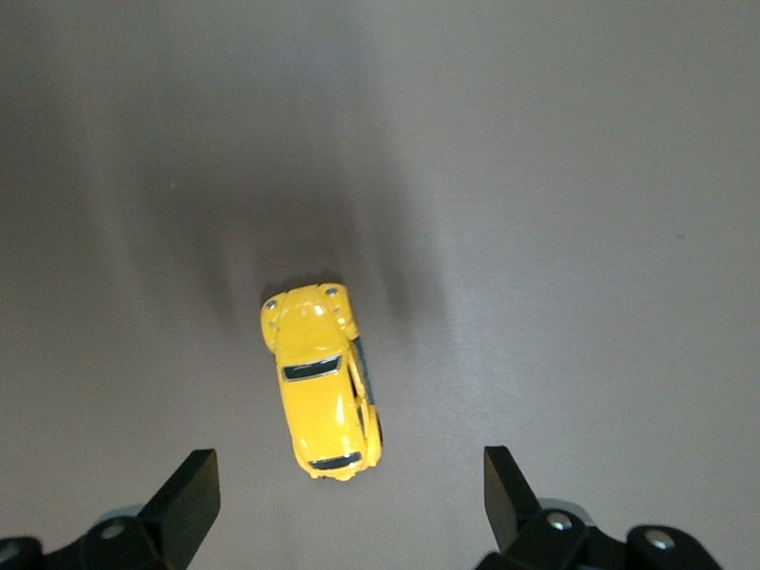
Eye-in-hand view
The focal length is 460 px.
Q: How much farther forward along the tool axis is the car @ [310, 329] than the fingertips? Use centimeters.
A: 5.3 centimeters
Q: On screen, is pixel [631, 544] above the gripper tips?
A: no
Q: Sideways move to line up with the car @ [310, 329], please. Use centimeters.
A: 2.2 centimeters to the left
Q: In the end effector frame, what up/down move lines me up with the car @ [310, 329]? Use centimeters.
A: 3.4 centimeters up
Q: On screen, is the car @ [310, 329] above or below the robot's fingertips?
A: above
